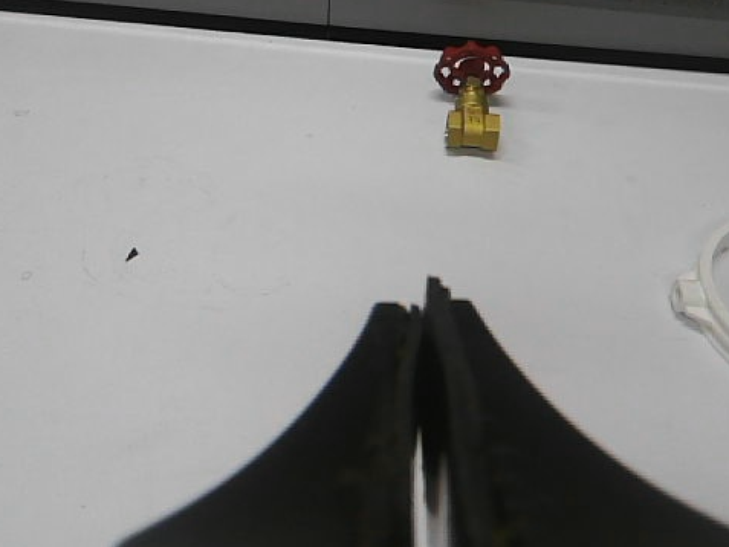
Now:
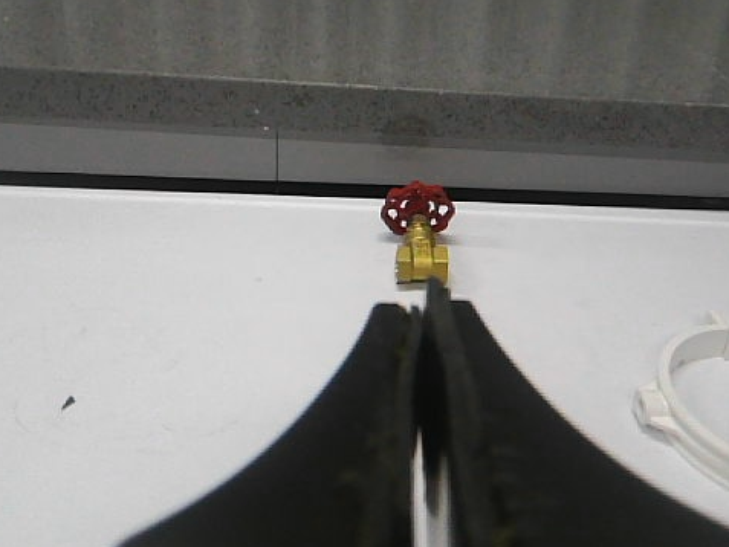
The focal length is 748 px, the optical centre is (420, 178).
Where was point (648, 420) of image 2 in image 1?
[683, 309]
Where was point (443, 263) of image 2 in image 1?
[495, 132]
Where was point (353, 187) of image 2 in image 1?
[407, 36]
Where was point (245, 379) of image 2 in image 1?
[296, 241]
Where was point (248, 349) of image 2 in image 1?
[299, 209]
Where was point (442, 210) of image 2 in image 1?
[497, 71]
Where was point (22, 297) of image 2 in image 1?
[82, 141]
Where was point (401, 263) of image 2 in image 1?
[451, 129]
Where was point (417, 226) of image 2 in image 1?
[470, 90]
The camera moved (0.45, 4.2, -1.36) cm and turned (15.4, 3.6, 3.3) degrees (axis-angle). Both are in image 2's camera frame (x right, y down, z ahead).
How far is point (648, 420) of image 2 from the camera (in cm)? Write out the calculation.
In image 1: (683, 309)
Lens distortion: small
Corrected for the turn = (683, 309) rotated by (-15.4, -3.6, -3.3) degrees = (665, 511)
Shift in y = 511 - 420 = 91 px
Pixels from centre = 511 - 178 = 333 px
Depth = (focal length * move down - pixels from centre * move ahead) / shift = (748 * 4.2 - 333 * (-1.36)) / 91 = (3141.6 - (-452.88)) / 91 = 3594.48 / 91 = 39.5 cm
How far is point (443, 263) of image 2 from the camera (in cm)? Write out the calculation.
In image 1: (495, 132)
Lens distortion: small
Corrected for the turn = (495, 132) rotated by (-15.4, -3.6, -3.3) degrees = (452, 332)
Shift in y = 332 - 263 = 69 px
Pixels from centre = 332 - 178 = 154 px
Depth = (focal length * move down - pixels from centre * move ahead) / shift = (748 * 4.2 - 154 * (-1.36)) / 69 = (3141.6 - (-209.44)) / 69 = 3351.04 / 69 = 48.6 cm
